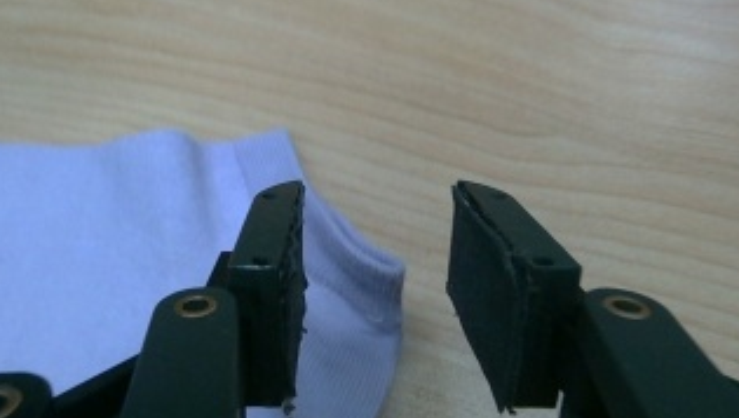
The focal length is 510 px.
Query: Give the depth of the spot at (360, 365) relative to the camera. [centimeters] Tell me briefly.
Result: The distance between the lens and the spot at (360, 365) is 12.6 centimeters.
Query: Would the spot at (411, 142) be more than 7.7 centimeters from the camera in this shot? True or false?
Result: true
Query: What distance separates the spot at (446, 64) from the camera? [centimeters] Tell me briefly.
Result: The range from the camera to the spot at (446, 64) is 17.8 centimeters.
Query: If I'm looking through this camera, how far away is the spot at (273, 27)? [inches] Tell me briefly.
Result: Measured from the camera, the spot at (273, 27) is 7.2 inches away.
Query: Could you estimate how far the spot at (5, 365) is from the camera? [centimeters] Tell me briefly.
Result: The depth of the spot at (5, 365) is 12.1 centimeters.
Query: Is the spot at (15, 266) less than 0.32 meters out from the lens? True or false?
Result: true
